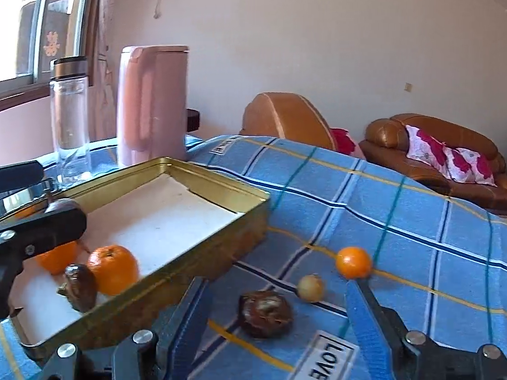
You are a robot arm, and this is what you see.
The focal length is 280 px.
With the gripper fingers opening to 54 mm, is the pale round fruit at <310, 289> too wide to fit between them? Yes or no?
Answer:
no
Which direction, right or left, gets the blue checked cloth at <459, 273> over to the pale round fruit at <310, 289>?
Answer:
left
Which direction, right or left, gets the tray at <130, 312> over to the pale round fruit at <310, 289>?
Answer:
right
In camera depth, does carrying the blue checked cloth at <459, 273> to the tray at <130, 312> take it farther from the lens or closer to the lens?
Answer:
closer
Compared with the tray at <130, 312>, is the pale round fruit at <310, 289> farther from the camera or closer to it?
Answer:
farther
